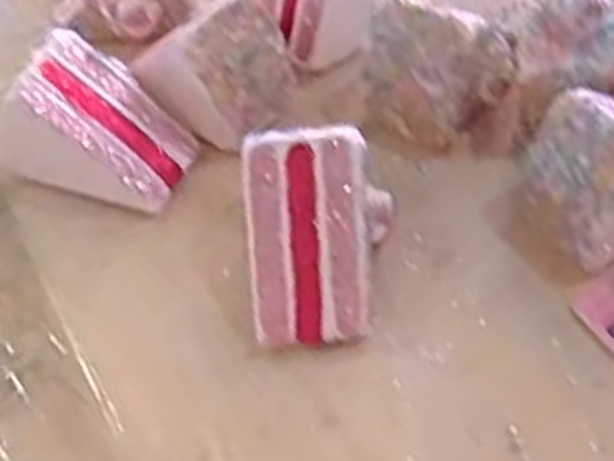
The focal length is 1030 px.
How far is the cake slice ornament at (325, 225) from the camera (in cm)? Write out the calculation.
Edge pixels: (315, 128), (315, 350)
Physical span: about 9.3 cm
Apparent span = 350 - 128 = 222 px
Depth = focal length * physical span / apparent span = 1030 * 9.3 / 222 = 43.1 cm
